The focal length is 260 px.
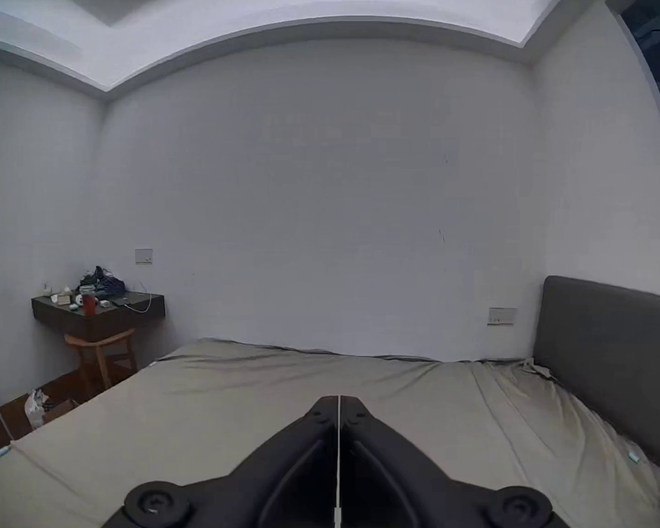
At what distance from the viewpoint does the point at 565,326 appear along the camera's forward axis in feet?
2.94

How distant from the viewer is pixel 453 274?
1.23 meters

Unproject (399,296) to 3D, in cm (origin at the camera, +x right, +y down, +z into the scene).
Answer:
(34.4, 16.0, 127.2)

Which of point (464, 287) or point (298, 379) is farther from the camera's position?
point (464, 287)

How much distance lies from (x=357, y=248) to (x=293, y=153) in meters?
0.60

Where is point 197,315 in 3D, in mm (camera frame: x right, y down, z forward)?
(-802, 296, 1435)

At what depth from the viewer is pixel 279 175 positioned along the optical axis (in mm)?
1320

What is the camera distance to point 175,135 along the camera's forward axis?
1.40m

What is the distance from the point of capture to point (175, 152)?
1.40 m

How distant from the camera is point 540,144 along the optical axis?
110.6cm

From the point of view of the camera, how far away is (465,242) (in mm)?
1213

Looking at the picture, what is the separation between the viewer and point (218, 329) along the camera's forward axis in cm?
141.9

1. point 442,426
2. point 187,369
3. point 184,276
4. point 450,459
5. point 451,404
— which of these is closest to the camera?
point 450,459

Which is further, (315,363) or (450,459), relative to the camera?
(315,363)

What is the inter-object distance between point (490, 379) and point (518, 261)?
64.3 centimetres

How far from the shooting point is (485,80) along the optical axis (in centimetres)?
112.9

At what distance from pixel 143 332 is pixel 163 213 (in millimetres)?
835

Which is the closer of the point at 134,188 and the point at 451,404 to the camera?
the point at 451,404

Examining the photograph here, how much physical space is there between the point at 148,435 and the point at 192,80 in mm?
1989

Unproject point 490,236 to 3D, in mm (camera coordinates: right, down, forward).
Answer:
(825, -159, 1192)

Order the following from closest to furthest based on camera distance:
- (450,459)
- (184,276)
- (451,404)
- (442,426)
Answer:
(450,459) → (442,426) → (451,404) → (184,276)

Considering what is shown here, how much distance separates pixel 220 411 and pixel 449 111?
172.5 cm

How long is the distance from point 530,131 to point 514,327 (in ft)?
3.77
